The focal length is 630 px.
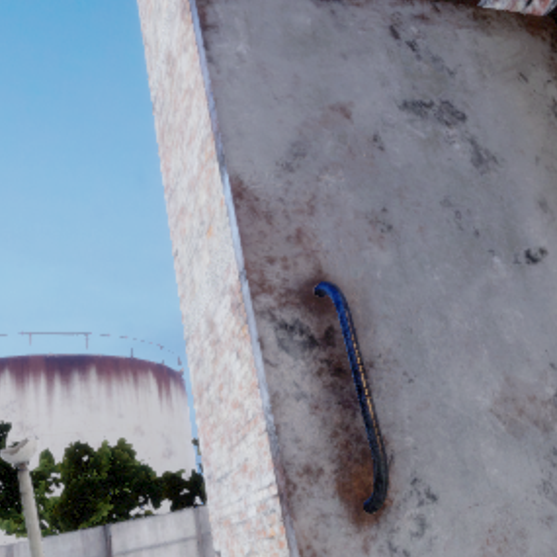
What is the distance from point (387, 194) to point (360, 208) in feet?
0.29

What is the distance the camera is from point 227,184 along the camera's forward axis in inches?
51.6

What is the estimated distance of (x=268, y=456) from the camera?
4885 mm

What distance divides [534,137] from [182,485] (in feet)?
86.1

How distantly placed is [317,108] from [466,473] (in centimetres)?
86

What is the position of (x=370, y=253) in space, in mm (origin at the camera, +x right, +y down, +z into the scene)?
(201, -55, 1329)

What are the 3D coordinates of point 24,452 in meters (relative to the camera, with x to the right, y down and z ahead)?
(-2.14, 1.48, 5.49)

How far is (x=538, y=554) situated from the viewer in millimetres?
1148

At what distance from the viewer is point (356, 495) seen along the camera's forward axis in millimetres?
1097

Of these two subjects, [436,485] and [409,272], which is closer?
[436,485]

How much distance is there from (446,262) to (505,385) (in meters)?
0.29

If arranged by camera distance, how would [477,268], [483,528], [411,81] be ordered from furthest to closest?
[411,81] → [477,268] → [483,528]

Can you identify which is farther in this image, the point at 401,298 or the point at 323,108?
the point at 323,108

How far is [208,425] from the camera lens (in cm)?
675

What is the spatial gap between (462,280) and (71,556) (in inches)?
871

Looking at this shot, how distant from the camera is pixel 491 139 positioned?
160 cm

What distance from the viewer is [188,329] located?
7436 millimetres

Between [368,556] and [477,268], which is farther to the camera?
[477,268]

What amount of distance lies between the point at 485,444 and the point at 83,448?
28.7 metres

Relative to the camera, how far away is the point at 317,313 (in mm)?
1228

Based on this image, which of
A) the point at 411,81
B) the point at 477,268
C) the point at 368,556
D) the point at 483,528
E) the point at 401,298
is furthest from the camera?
the point at 411,81

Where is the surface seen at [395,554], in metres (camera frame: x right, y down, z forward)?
(0.21, 0.47, 1.07)

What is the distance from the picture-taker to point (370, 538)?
107 centimetres
